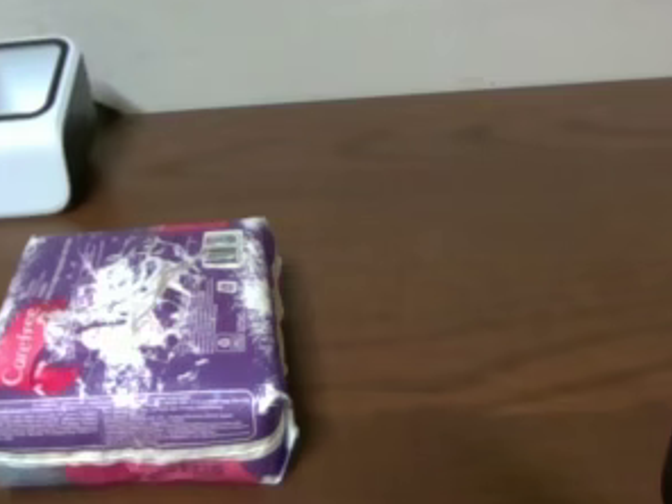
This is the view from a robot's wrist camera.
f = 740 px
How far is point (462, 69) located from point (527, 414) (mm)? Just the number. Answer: 342
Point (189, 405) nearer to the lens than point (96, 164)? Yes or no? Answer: yes
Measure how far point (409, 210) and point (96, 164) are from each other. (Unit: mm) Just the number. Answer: 241
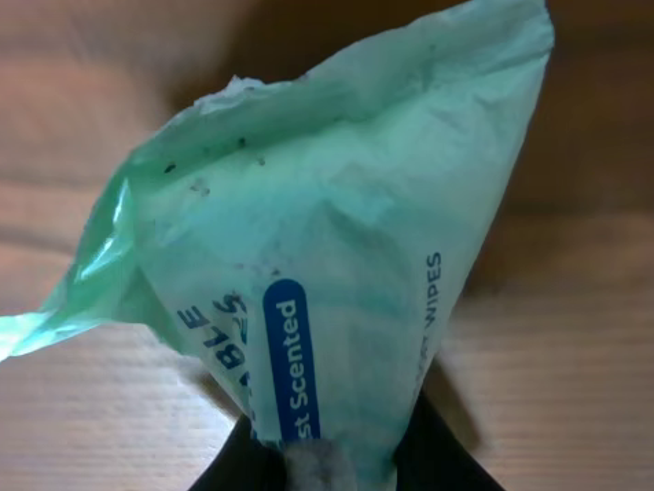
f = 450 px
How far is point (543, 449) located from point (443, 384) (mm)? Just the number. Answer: 37
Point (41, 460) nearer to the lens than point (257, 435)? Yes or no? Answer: no
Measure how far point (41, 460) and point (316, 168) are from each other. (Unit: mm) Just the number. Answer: 132
